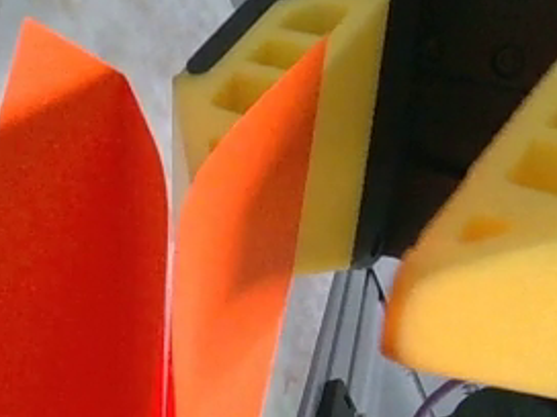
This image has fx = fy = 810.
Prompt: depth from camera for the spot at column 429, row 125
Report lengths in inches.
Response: The distance from the camera to the spot at column 429, row 125 is 7.2 in.

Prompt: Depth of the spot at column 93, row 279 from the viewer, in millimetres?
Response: The spot at column 93, row 279 has a depth from the camera of 116 mm.

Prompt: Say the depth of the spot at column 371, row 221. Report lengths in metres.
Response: From the viewpoint of this photo, the spot at column 371, row 221 is 0.181 m away.

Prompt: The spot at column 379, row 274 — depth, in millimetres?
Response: The camera sees the spot at column 379, row 274 at a depth of 744 mm.

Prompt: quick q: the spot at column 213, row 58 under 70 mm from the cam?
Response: nope

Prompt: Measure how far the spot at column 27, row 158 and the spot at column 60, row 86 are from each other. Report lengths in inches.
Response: Taking depth into account, the spot at column 27, row 158 and the spot at column 60, row 86 are 0.5 in apart.

